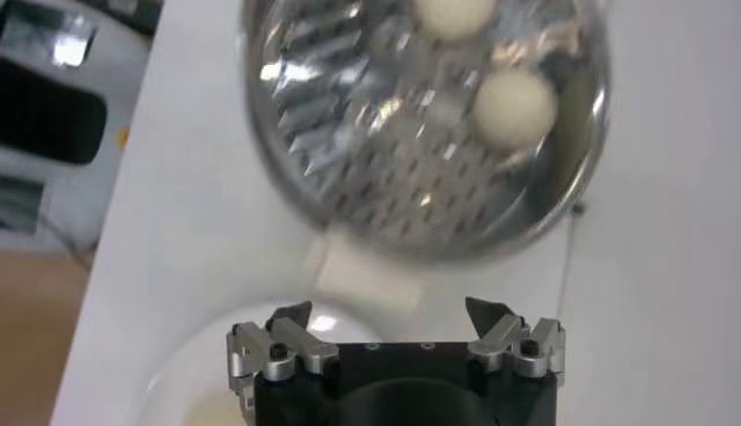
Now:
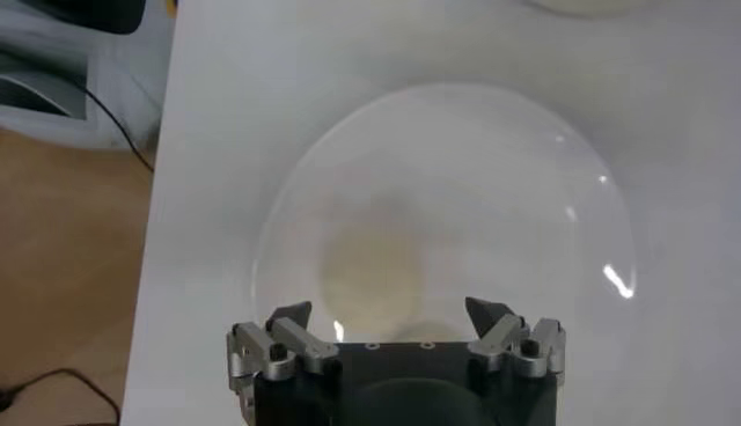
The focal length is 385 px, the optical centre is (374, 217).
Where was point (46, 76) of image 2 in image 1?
[4, 197]
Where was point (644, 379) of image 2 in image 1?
out of view
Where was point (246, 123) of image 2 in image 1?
[136, 323]
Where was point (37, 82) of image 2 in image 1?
out of view
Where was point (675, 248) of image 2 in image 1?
hidden
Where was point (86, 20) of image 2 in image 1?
[47, 156]
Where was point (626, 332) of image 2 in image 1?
out of view
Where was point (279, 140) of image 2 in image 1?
[158, 334]
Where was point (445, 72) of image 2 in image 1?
[280, 285]
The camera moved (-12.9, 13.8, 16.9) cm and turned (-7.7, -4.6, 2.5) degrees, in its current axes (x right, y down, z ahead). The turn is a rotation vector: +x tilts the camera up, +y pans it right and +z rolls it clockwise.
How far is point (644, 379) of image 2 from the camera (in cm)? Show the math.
In image 1: out of view, so can't triangulate
Estimated depth ≈ 35.5 cm
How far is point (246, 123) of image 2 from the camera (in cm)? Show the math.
In image 1: (136, 323)
Lens distortion: small
Without the rotation = (136, 323) rotated by (7.7, 4.6, -2.5) degrees = (186, 274)
Shift in y = 274 - 123 = 151 px
Pixels from centre = 274 - 217 = 57 px
Depth = (focal length · move down - pixels from centre · move ahead) / shift = (385 · 13.8 - 57 · 16.9) / 151 = (5313 - 963.3) / 151 = 4349.7 / 151 = 28.8 cm
